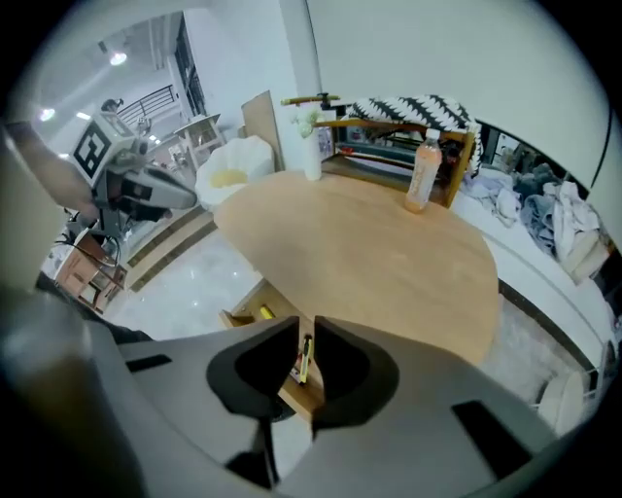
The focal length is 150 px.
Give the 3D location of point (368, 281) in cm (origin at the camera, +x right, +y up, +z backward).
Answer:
(11.4, -6.8, -26.6)

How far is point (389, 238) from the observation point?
0.327m

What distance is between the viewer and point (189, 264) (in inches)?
42.21

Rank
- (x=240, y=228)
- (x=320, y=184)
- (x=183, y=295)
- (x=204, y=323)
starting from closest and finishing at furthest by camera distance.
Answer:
(x=240, y=228), (x=320, y=184), (x=204, y=323), (x=183, y=295)

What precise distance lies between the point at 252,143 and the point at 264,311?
1585 mm

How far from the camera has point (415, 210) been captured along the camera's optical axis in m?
0.363

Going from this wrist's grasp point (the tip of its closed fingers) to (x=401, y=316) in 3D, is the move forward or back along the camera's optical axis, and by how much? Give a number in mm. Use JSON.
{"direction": "forward", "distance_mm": 104}

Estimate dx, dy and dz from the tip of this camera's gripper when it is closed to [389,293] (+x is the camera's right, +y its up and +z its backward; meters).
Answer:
(0.153, -0.033, -0.136)

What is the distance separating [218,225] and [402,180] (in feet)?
2.615

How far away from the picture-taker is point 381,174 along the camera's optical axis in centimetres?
65.0

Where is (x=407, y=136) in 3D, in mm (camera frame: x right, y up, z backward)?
(964, 1071, -1081)

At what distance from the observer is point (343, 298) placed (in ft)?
0.831

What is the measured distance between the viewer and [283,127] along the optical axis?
104.3 cm

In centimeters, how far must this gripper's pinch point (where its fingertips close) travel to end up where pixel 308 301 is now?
16.2

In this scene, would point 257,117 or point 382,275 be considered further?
point 257,117

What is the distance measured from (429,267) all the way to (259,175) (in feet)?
4.715

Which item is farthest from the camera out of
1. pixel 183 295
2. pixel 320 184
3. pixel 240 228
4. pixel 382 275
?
pixel 183 295

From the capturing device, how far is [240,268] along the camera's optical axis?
98.1 cm

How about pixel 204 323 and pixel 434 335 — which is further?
pixel 204 323

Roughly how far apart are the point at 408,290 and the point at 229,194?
136.0 centimetres

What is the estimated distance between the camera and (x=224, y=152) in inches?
52.59

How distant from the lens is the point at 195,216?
1386 mm

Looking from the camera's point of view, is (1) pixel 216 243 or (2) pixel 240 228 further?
(1) pixel 216 243

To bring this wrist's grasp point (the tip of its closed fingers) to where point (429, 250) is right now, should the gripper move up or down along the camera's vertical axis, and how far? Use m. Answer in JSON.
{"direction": "up", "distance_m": 0.043}

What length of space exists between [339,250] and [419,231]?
21.8cm

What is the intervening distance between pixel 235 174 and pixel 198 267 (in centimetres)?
97.2

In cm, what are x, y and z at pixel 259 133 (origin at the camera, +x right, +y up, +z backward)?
(-51.2, 116.7, -126.8)
